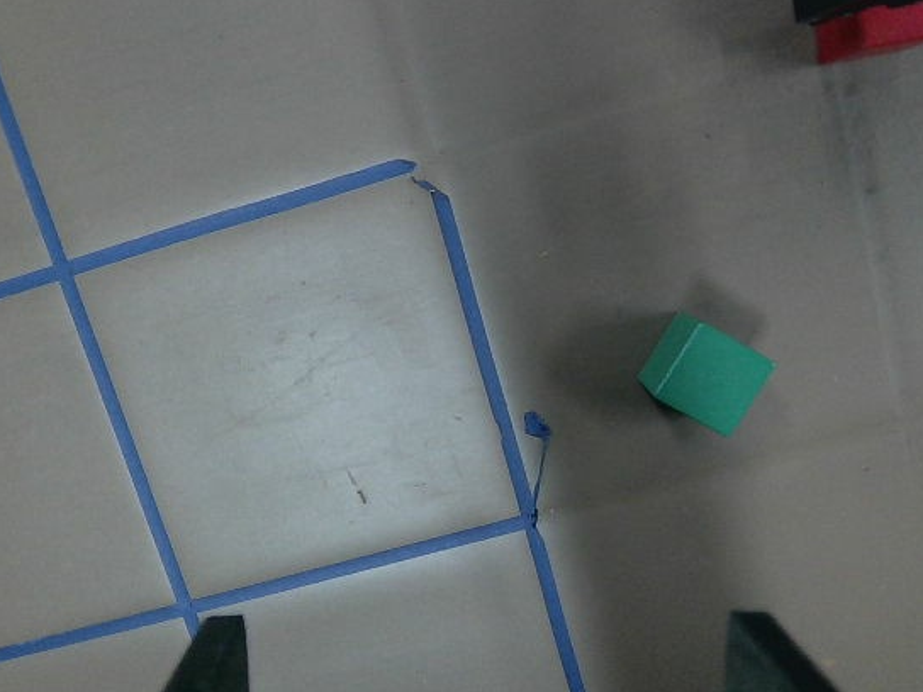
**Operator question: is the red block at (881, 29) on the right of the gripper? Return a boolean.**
true

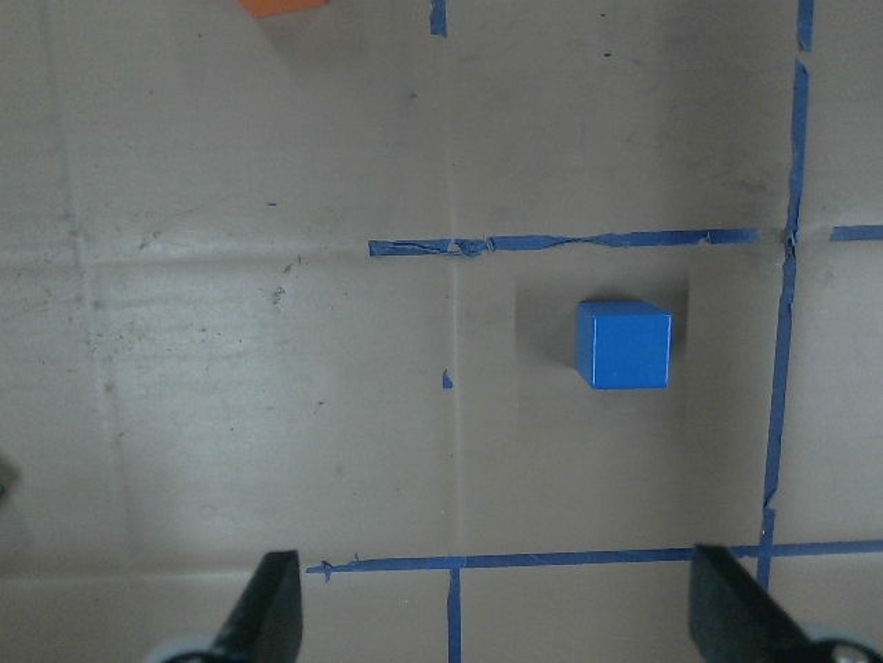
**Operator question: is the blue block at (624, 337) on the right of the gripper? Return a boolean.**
true

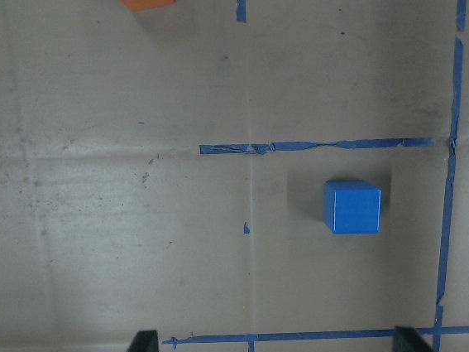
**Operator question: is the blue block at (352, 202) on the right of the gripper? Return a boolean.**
true

